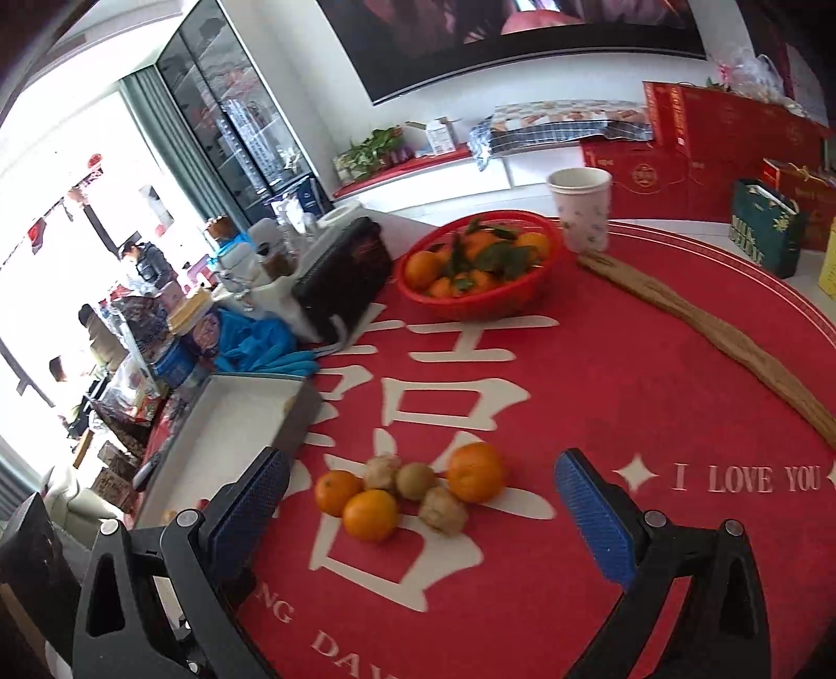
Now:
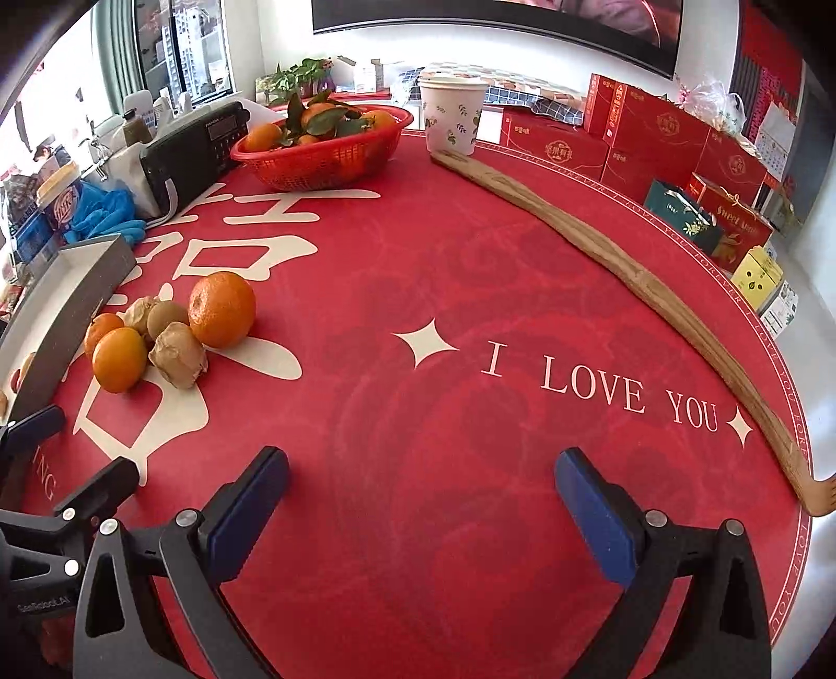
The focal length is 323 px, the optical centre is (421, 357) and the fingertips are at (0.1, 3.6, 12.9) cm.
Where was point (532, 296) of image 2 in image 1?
[703, 414]
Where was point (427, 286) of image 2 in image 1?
[628, 423]
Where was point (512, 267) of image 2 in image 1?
[683, 389]
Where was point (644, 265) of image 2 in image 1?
[769, 346]
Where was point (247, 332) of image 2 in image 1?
[501, 485]
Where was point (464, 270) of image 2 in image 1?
[651, 401]
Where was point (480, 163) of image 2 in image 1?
[624, 263]
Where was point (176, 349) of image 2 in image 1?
[450, 514]
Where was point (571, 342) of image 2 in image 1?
[731, 450]
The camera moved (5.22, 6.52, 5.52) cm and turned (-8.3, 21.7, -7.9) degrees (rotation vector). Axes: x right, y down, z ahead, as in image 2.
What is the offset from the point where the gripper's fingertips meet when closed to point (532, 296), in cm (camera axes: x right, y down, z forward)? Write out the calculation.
Same point in image 1: (703, 414)
Lens distortion: too large to triangulate
Depth ≈ 16.4 cm
Right of the camera ≈ 6.0 cm
Down from the camera ≈ -3.3 cm
Offset = (right, down, depth) - fingertips = (6.0, -3.3, 16.4) - (0.1, 3.6, 12.9) = (5.9, -6.9, 3.5) cm
Between the fingers? no
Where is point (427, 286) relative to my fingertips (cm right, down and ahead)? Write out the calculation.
Same point in image 1: (628, 423)
Lens distortion: too large to triangulate
Depth ≈ 16.7 cm
Right of the camera = (x - centre x) * depth / focal length = (427 - 421) * 16.7 / 323 = 0.3 cm
Down from the camera = (y - centre y) * depth / focal length = (286 - 357) * 16.7 / 323 = -3.7 cm
Offset = (right, down, depth) - fingertips = (0.3, -3.7, 16.7) - (0.1, 3.6, 12.9) = (0.2, -7.3, 3.8) cm
Between the fingers? no
